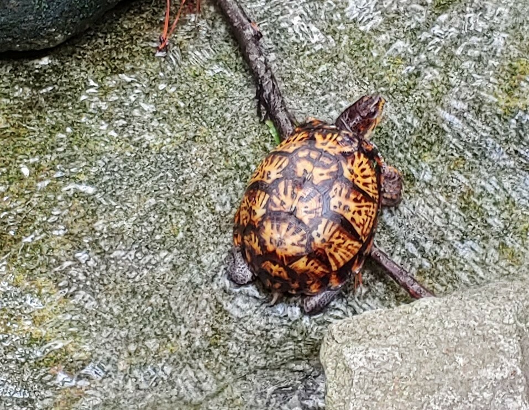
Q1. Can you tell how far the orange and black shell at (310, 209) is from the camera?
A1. about 686 mm

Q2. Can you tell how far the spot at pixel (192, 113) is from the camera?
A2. about 752 mm

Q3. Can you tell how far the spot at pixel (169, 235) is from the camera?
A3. about 722 mm

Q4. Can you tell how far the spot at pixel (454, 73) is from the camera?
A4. about 769 mm

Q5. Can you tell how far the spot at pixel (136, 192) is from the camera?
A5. about 726 mm

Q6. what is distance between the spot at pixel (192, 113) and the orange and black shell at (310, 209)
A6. about 138 mm

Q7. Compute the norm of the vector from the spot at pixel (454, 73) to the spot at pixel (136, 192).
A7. about 279 mm

